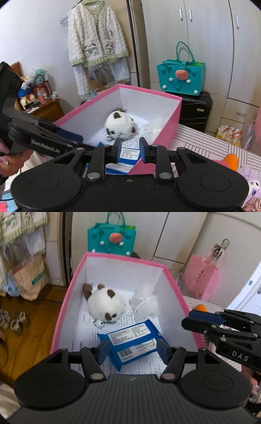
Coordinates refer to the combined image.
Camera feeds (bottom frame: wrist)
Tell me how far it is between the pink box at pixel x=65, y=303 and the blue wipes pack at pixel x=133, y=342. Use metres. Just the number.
0.145
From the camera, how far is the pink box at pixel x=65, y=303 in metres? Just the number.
0.149
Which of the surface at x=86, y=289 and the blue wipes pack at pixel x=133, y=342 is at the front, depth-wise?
blue wipes pack at pixel x=133, y=342
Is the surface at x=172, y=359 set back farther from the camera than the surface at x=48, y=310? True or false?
false
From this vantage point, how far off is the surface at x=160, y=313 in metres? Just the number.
0.304
